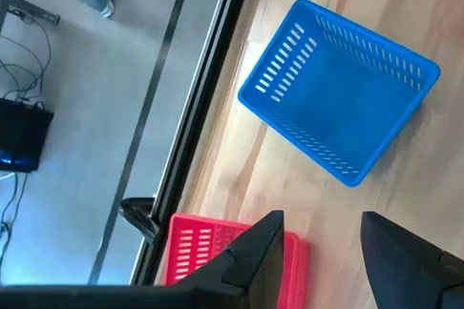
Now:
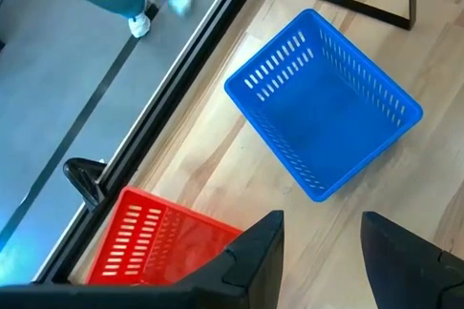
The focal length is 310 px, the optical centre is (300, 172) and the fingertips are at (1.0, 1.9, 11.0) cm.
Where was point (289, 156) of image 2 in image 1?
[315, 148]
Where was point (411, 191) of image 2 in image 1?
[448, 153]
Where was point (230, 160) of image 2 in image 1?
[263, 166]
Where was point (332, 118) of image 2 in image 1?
[350, 100]
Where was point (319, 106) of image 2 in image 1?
[334, 91]
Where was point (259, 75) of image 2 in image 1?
[268, 78]
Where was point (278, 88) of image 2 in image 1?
[290, 85]
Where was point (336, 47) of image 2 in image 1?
[336, 28]
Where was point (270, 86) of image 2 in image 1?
[282, 85]
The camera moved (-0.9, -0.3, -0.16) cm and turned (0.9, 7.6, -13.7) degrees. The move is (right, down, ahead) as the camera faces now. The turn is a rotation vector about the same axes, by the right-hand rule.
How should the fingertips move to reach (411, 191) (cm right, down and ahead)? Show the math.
In image 1: (448, 153)
Lens distortion: small, but there's too little parallax to triangulate reliably
Depth ≈ 28.6 cm
Right of the camera = (x − centre x) × depth ÷ focal length = (411 − 300) × 28.6 ÷ 310 = 10.2 cm
Down from the camera = (y − centre y) × depth ÷ focal length = (191 − 172) × 28.6 ÷ 310 = 1.8 cm
Offset = (right, down, depth) − fingertips = (10.2, 1.8, 28.6) − (1.0, 1.9, 11.0) = (9.2, -0.1, 17.6) cm
Between the fingers? no
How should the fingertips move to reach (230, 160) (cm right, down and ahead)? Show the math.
In image 1: (263, 166)
Lens distortion: small
Without the rotation = (263, 166) rotated by (-0.9, -7.6, 13.7) degrees = (223, 157)
Shift in x = 223 − 230 = -7 px, too small to triangulate
Depth ≈ 34.7 cm
Right of the camera = (x − centre x) × depth ÷ focal length = (230 − 300) × 34.7 ÷ 310 = -7.8 cm
Down from the camera = (y − centre y) × depth ÷ focal length = (160 − 172) × 34.7 ÷ 310 = -1.3 cm
Offset = (right, down, depth) − fingertips = (-7.8, -1.3, 34.7) − (1.0, 1.9, 11.0) = (-8.8, -3.2, 23.7) cm
Between the fingers? no
